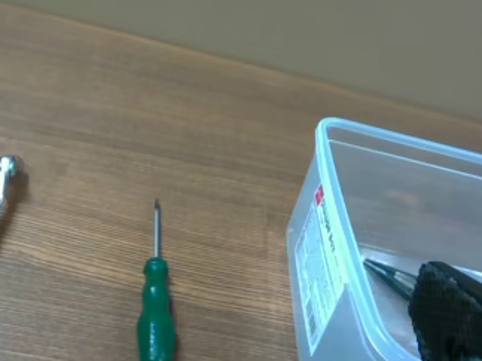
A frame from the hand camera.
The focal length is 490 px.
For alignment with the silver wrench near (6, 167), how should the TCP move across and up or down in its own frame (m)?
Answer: left by 0.126 metres and down by 0.107 metres
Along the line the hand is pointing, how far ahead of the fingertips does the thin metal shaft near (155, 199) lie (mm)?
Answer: around 229 millimetres
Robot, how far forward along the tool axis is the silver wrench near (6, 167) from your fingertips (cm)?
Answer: around 21.2 centimetres
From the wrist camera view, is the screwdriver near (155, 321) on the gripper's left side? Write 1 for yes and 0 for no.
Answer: 1
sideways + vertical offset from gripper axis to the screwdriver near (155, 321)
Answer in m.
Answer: left by 0.018 metres and down by 0.145 metres
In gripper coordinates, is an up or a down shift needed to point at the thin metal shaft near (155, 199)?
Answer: down
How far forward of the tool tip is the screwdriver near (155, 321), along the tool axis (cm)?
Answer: around 11.5 centimetres
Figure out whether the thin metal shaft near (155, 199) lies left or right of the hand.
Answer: left
